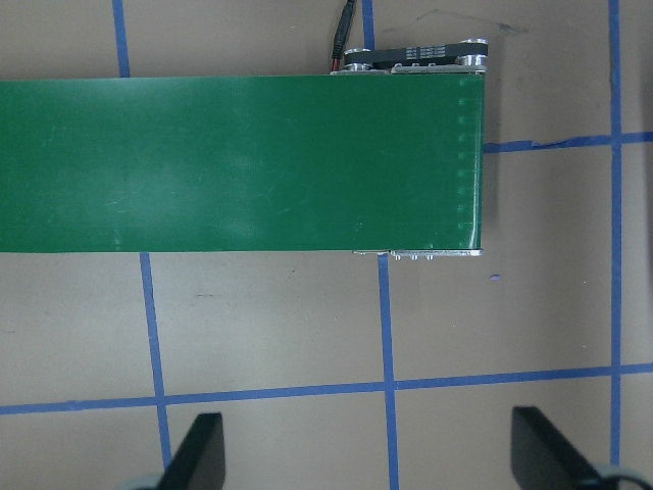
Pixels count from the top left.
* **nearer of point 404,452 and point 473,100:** point 473,100
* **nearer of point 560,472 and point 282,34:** point 560,472
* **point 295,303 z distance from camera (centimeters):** 49
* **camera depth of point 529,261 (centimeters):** 48
